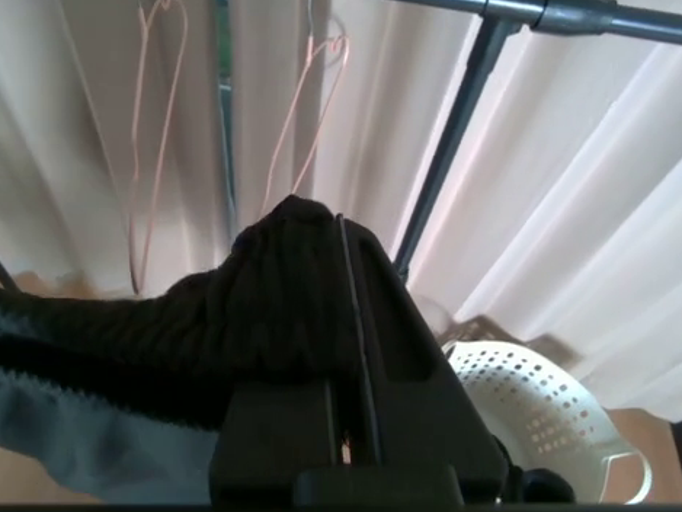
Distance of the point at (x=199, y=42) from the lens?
706 millimeters

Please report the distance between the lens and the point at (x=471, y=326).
1275 millimeters

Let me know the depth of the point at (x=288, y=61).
753 millimeters

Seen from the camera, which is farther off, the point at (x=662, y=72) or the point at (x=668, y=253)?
The point at (x=668, y=253)

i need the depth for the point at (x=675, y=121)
718 millimeters

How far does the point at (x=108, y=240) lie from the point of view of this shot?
1250 millimeters

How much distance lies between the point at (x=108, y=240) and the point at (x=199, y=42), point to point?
747 millimeters

